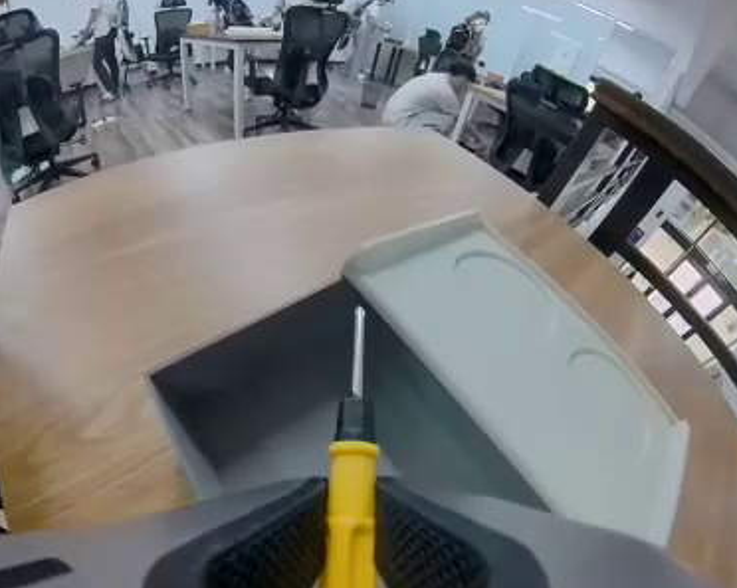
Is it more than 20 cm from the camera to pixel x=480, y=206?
yes
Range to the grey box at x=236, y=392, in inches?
7.0 in
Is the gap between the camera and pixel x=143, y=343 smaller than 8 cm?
no
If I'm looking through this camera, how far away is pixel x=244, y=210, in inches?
12.5 in
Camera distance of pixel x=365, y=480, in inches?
4.1 in
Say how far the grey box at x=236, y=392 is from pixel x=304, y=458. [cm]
6.2 cm
